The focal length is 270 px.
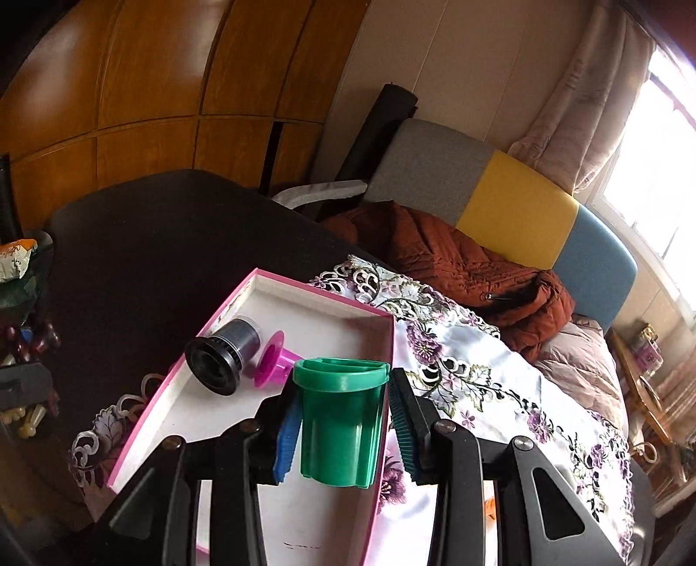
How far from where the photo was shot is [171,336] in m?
0.25

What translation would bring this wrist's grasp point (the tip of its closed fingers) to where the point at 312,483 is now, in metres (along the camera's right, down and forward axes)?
(-0.028, 0.109, 0.053)

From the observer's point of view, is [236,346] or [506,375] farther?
[506,375]

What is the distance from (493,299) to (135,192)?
0.95 metres

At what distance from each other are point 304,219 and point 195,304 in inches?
12.78

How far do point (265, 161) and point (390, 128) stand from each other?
57.9 cm

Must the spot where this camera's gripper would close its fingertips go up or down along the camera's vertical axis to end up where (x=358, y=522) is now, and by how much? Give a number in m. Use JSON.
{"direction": "down", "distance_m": 0.133}

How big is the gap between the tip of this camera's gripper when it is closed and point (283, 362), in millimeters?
103

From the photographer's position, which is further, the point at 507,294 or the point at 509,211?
the point at 509,211

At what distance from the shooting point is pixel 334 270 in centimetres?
42.7

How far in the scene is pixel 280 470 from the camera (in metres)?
0.07

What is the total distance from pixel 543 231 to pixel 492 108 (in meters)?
0.61

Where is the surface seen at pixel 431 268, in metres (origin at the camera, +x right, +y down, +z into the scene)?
(0.203, -0.085, 0.612)

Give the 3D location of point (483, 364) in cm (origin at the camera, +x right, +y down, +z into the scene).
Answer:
(20.8, 9.0, 36.0)

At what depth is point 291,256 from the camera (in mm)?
427

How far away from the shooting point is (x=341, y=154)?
1278mm

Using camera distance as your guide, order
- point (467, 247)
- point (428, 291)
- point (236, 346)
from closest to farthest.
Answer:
point (236, 346), point (428, 291), point (467, 247)

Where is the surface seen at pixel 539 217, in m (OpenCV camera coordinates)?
(0.663, -0.301, 0.706)

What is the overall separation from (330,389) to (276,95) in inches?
48.41

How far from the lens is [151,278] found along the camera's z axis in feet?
0.97

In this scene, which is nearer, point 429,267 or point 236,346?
point 236,346

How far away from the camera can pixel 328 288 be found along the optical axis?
0.39 meters

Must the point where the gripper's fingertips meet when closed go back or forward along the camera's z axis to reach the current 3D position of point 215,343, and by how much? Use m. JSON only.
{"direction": "forward", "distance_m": 0.070}

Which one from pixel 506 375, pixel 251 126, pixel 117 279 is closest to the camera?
pixel 117 279

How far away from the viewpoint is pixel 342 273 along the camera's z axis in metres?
0.43

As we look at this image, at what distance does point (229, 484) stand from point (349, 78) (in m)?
1.58

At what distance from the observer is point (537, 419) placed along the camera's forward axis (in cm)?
30.4
